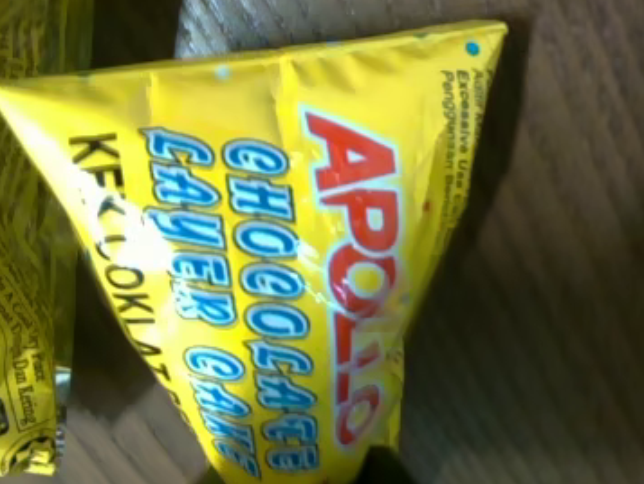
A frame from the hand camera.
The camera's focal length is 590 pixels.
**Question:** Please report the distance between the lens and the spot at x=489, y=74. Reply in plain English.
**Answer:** I'd say 68 mm.

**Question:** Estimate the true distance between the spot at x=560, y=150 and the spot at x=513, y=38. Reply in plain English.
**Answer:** Roughly 17 mm in a straight line.

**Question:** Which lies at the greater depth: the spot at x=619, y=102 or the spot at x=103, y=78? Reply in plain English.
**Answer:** It's the spot at x=619, y=102.

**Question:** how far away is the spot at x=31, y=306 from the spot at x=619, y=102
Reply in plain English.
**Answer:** That's roughly 86 mm.

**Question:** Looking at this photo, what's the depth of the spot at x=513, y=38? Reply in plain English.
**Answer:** It's 79 mm away.

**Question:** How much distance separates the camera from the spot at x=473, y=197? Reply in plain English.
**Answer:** I'd say 87 mm.

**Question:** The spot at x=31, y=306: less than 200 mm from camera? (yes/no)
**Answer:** yes

